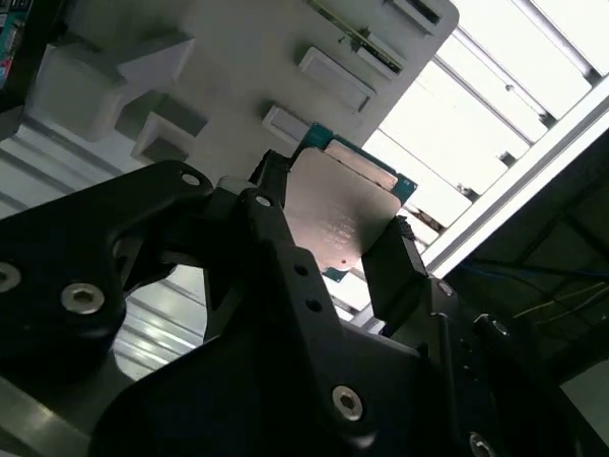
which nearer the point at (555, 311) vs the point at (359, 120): the point at (359, 120)
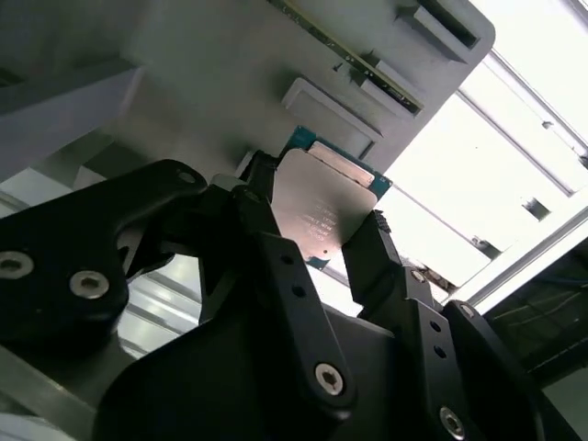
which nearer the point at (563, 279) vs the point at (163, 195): the point at (163, 195)
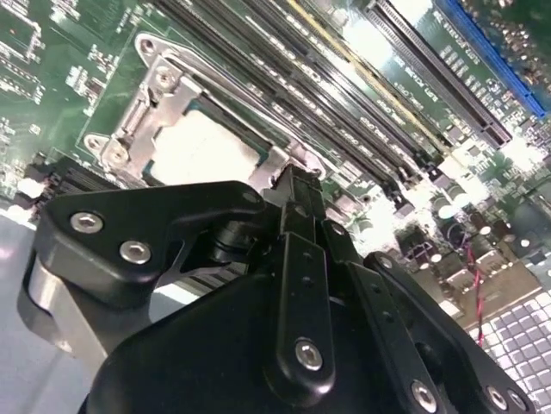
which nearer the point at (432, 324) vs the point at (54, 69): the point at (432, 324)
